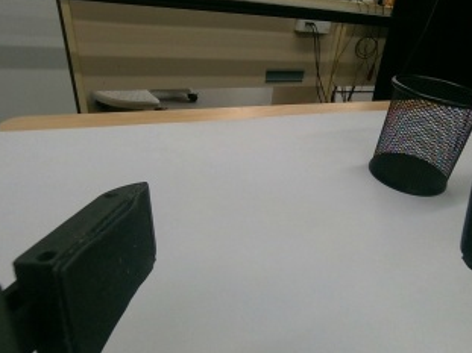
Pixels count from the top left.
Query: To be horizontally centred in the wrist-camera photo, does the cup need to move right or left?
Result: left
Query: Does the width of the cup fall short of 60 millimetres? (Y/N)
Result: N
